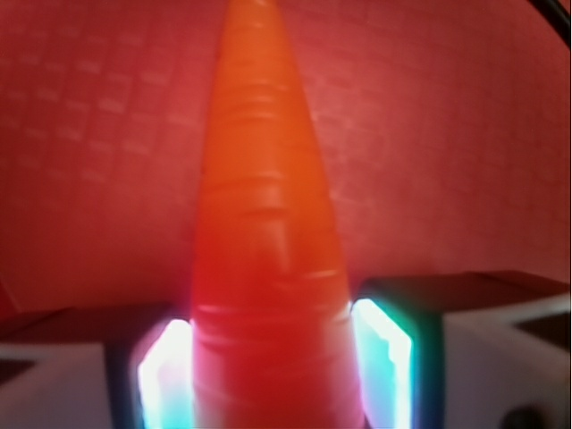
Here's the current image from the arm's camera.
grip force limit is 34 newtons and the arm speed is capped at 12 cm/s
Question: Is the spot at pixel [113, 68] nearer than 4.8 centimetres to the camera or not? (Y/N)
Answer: N.

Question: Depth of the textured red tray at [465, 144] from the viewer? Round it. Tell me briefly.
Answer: 7 centimetres from the camera.

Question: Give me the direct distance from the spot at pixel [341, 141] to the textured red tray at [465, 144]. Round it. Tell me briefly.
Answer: Around 3 centimetres.

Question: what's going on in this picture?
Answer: an orange carrot-shaped object lies on a red textured surface with its thick end between two gripper fingers that glow brightly near it.

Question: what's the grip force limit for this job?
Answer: the grip force limit is 34 newtons.

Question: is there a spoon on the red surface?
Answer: no, there's no spoon there.

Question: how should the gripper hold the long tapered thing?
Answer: gently, around the thick end

